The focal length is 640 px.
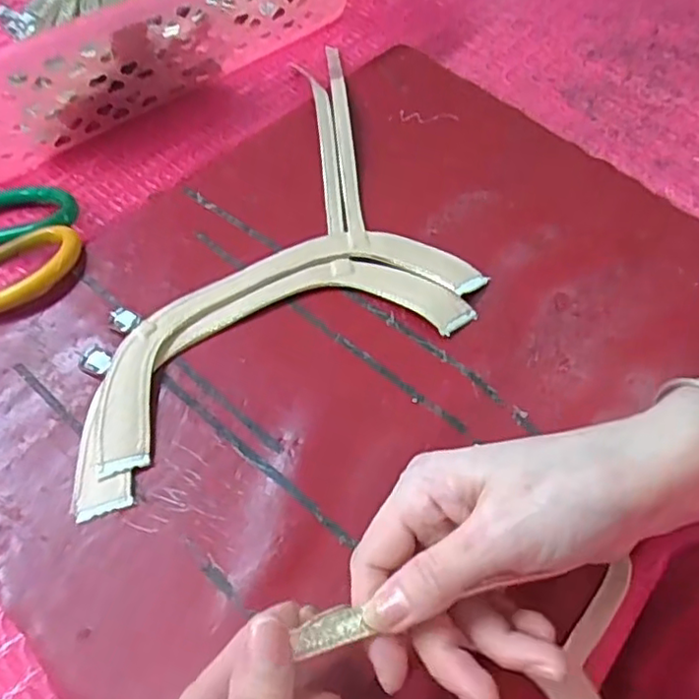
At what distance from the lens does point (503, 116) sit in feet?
1.385

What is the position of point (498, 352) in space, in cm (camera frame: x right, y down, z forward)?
(7.6, 0.2, 32.3)

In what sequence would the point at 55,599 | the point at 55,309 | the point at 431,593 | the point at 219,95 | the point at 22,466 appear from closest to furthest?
the point at 431,593, the point at 55,599, the point at 22,466, the point at 55,309, the point at 219,95

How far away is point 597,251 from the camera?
1.198ft

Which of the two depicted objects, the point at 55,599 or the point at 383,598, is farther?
the point at 55,599

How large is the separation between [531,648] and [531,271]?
207 mm

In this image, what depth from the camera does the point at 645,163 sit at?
0.420 meters

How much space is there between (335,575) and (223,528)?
5.2 centimetres

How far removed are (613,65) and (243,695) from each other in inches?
18.98

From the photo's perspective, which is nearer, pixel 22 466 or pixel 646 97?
pixel 22 466

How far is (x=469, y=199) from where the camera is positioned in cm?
37.9

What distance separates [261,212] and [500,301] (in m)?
0.146

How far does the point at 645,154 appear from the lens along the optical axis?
0.428 meters

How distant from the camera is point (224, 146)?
0.427 metres

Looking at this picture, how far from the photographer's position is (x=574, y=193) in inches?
15.41

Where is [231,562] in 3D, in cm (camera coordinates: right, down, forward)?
(-4.9, 9.0, 26.8)

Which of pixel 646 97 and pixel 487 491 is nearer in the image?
pixel 487 491

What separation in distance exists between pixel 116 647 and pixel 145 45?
32.6 cm

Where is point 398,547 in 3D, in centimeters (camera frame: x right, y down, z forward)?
(1.7, 6.8, 21.8)

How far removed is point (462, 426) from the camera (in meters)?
0.302

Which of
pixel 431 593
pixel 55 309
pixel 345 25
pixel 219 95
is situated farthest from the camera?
pixel 345 25

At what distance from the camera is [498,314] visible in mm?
338

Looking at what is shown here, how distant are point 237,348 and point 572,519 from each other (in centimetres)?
18.4
